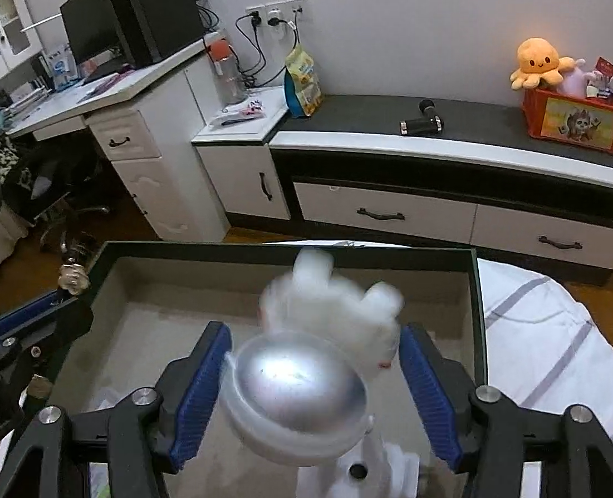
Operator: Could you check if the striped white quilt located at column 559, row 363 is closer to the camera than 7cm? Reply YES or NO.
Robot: NO
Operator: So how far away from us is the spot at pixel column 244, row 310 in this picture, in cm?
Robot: About 24.8cm
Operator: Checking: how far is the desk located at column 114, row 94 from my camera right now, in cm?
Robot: About 84.5cm
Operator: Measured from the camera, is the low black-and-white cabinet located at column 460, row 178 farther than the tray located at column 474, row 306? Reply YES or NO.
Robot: YES
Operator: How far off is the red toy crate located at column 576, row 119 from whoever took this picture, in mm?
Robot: About 700mm
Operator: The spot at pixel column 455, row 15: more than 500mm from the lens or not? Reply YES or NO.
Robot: YES
